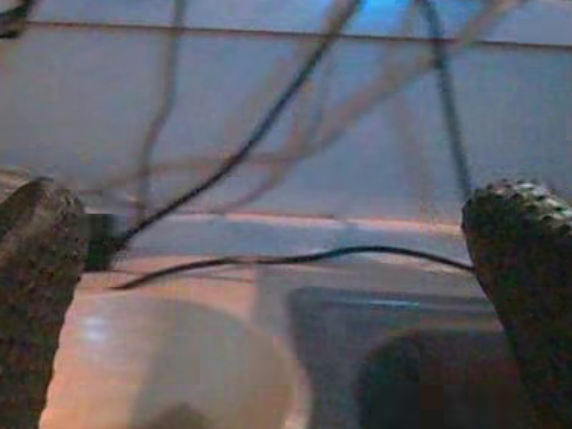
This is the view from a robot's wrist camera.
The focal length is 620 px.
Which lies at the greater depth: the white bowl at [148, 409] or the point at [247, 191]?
The point at [247, 191] is further away.
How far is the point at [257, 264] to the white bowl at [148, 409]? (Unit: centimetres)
It comes to 23.0cm.
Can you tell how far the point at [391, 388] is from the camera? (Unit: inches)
Looks like 17.9in.
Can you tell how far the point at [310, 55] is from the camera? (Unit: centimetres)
48.0cm from the camera.
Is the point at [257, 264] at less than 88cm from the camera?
Yes.
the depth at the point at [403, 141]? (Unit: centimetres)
Around 51.3cm.
